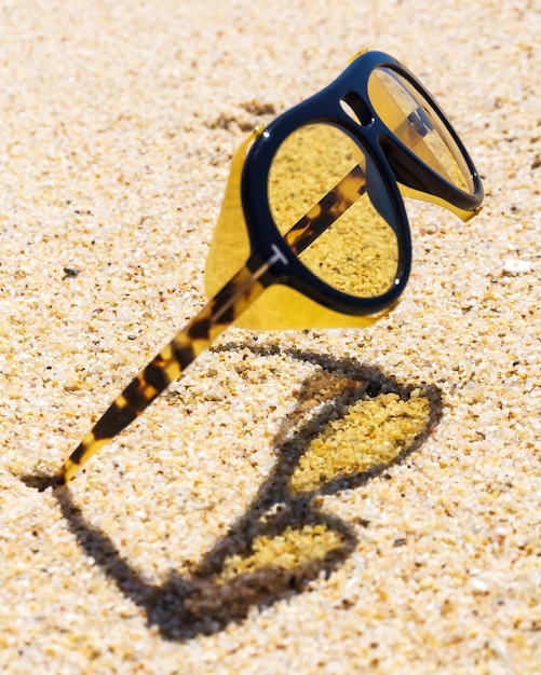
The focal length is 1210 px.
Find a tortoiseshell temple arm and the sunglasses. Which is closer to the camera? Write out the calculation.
Tortoiseshell temple arm: at (206, 328), depth ≈ 33.0 cm
Sunglasses: at (316, 220), depth ≈ 41.0 cm
Depths: 33.0 < 41.0
Answer: tortoiseshell temple arm
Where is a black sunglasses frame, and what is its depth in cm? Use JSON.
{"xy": [377, 160], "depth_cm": 37.5}
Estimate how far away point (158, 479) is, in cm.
36.6
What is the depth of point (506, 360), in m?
0.408
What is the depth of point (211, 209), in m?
0.498
